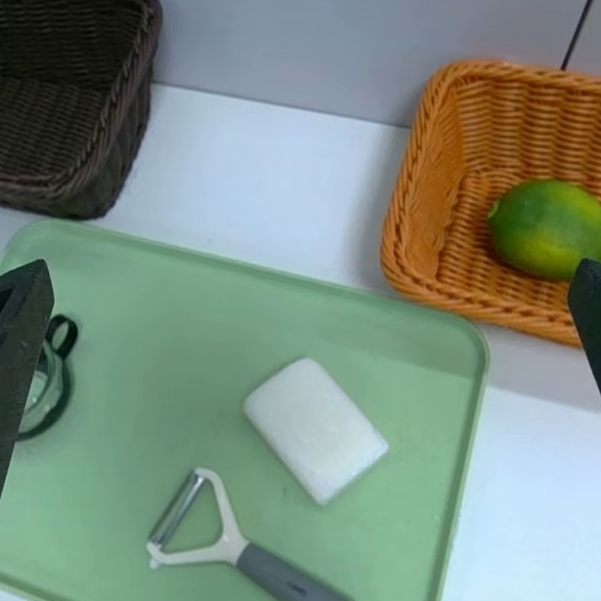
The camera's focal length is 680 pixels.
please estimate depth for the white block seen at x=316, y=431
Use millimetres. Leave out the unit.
441
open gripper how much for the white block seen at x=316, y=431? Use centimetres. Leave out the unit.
6.0
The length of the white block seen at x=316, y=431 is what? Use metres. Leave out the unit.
0.087
